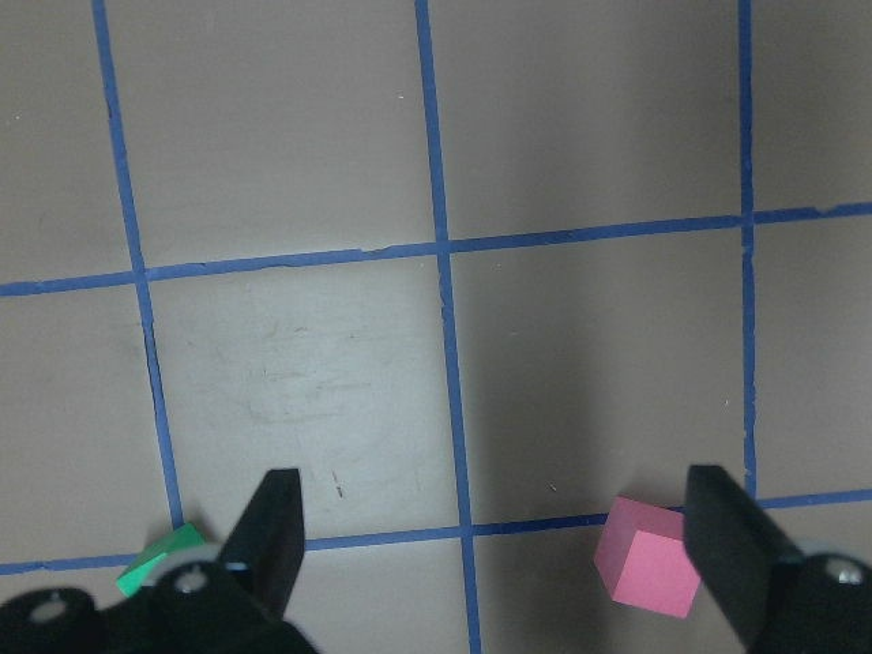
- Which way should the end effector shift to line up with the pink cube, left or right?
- right
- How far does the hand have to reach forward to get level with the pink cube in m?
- roughly 0.292 meters
